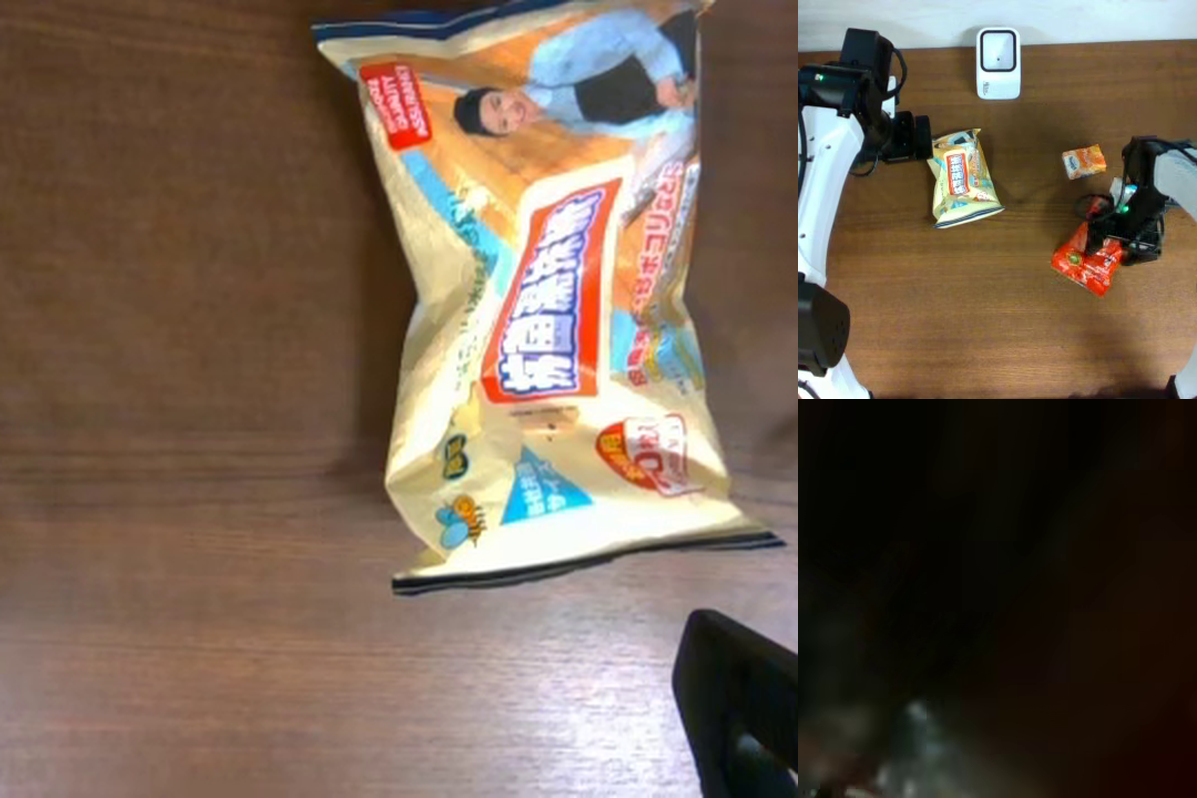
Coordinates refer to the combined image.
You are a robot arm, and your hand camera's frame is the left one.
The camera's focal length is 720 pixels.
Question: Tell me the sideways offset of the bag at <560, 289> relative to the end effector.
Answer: Should be 3.1 inches to the right.

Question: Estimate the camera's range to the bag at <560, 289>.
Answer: The camera is 9.8 inches from the bag at <560, 289>.

